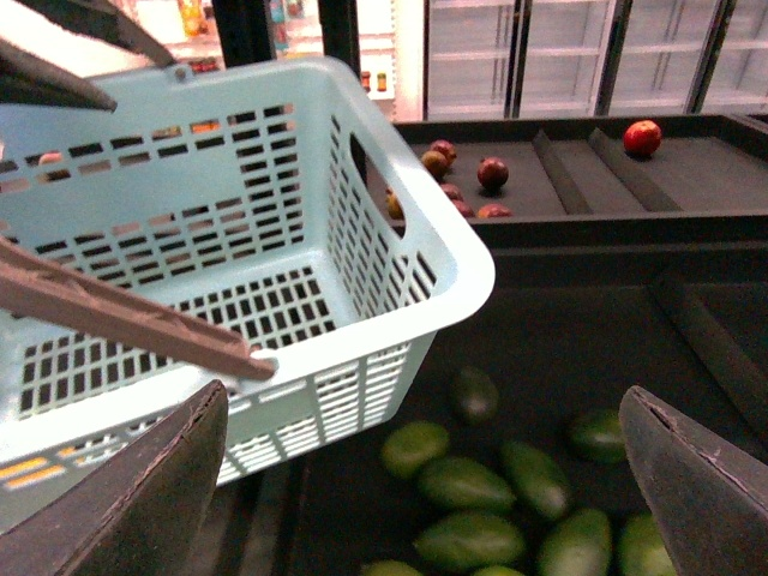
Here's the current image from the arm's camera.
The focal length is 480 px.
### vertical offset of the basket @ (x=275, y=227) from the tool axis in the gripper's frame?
down: 113 millimetres

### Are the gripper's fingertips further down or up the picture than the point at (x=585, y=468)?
up

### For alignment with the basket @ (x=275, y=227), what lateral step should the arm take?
left: 118 millimetres

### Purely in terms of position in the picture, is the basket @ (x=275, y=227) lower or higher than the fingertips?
higher

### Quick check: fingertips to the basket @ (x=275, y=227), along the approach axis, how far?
around 372 millimetres

